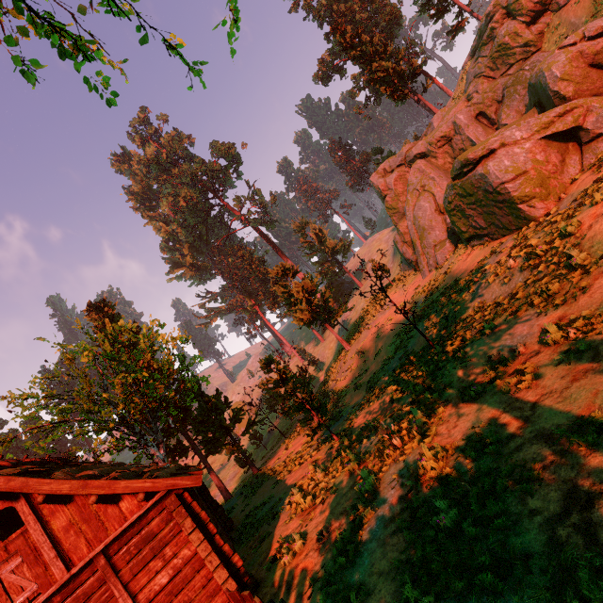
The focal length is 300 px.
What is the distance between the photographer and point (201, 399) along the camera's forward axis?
73.4 feet

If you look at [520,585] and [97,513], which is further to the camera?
[97,513]

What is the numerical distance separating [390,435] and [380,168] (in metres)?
31.6

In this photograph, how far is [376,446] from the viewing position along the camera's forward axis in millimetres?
10375

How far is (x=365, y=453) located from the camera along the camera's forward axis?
10375 millimetres

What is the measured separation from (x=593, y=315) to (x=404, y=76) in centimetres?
3579

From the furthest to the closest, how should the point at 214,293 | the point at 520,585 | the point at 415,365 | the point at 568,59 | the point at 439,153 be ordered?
the point at 214,293
the point at 439,153
the point at 568,59
the point at 415,365
the point at 520,585

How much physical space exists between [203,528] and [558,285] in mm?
12889

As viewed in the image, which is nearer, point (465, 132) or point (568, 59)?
point (568, 59)

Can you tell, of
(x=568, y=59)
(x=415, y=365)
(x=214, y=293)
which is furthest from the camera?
(x=214, y=293)

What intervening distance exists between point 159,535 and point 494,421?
9133mm

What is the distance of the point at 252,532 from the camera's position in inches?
484

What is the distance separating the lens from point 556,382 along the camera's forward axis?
6.42 m

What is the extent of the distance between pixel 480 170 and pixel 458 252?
6370 mm

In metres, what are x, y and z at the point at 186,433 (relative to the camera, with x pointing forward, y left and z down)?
(29.05, 11.12, 12.75)

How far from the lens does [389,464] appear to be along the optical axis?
873 cm

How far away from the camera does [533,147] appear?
14750mm

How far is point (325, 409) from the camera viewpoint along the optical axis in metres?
15.1

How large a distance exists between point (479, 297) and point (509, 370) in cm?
618

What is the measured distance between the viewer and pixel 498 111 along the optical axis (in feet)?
77.5

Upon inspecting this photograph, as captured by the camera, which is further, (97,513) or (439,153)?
(439,153)

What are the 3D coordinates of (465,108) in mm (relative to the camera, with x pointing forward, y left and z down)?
(25250, -13769, -16136)

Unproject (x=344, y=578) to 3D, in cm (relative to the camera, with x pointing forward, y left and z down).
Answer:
(615, -87, 564)
